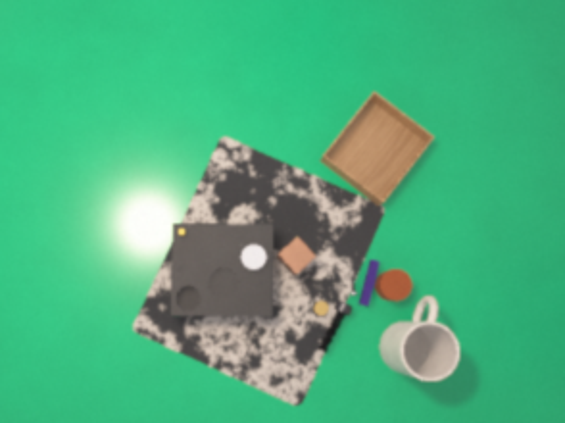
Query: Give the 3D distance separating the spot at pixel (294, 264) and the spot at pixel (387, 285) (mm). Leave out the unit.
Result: 134
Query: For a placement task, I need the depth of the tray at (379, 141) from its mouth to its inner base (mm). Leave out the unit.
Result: 26
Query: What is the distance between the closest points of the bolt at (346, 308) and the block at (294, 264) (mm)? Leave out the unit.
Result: 67
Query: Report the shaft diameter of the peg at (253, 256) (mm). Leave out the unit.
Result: 33
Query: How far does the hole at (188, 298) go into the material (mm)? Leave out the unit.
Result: 14
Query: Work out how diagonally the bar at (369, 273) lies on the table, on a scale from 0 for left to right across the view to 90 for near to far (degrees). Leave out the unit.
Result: 75
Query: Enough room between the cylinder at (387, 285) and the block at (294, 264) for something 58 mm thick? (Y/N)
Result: Y
